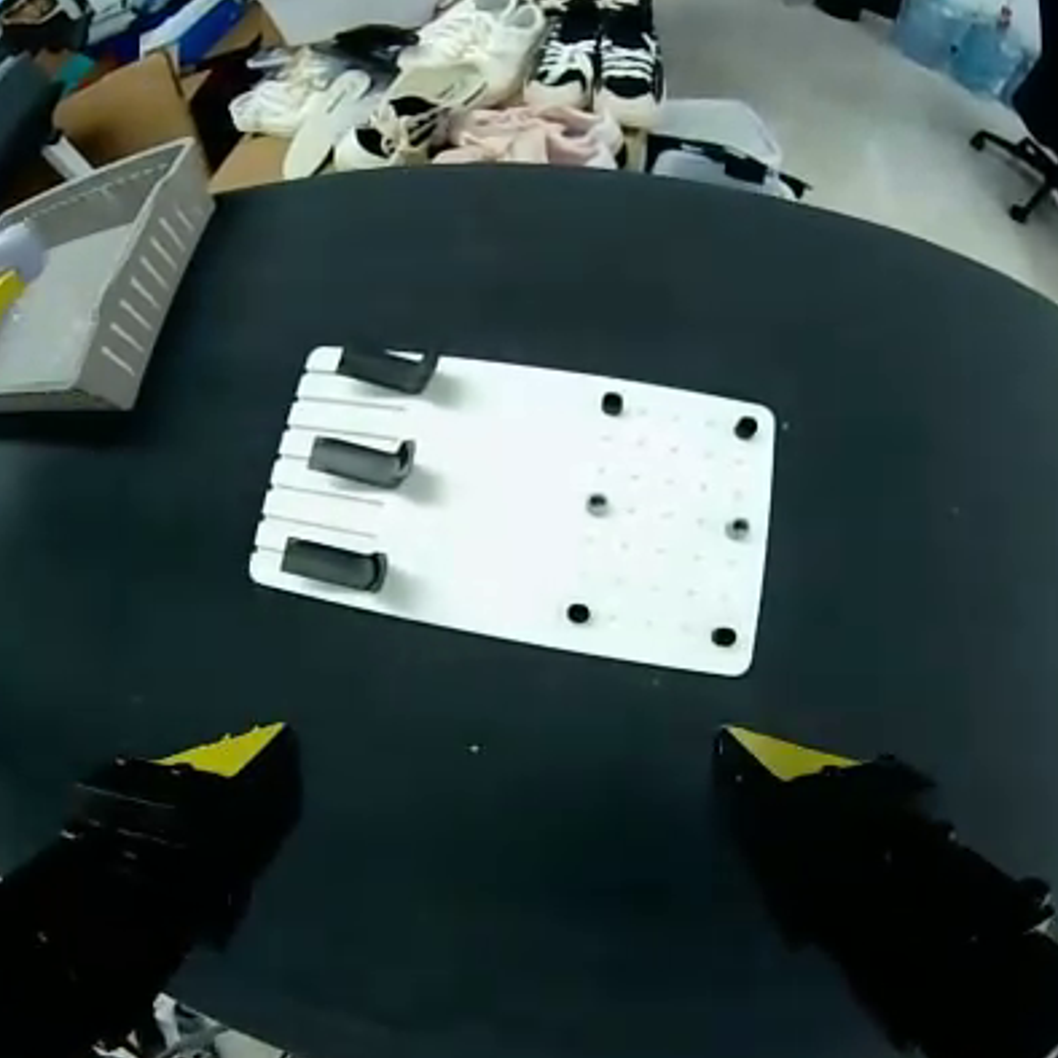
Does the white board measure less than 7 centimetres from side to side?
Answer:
No.
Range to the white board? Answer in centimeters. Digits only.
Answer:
31.4
